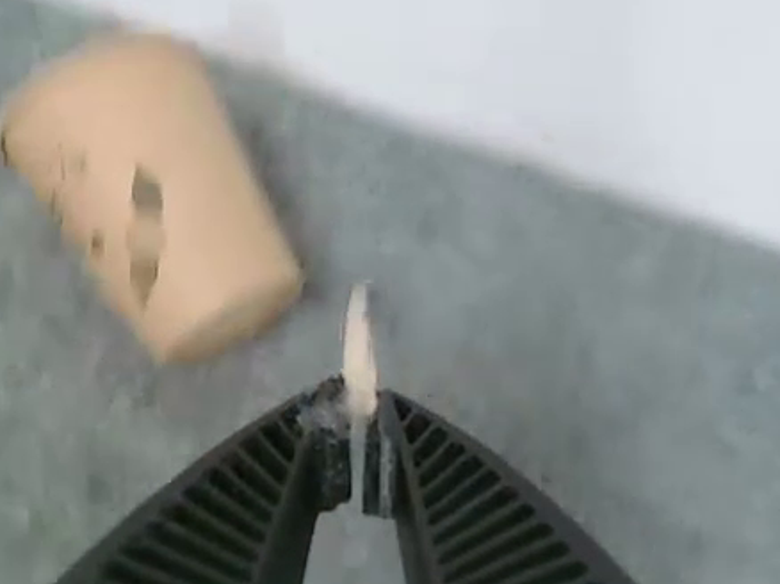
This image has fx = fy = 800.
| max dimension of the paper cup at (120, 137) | 4 in |
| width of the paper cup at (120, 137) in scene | 2 in |
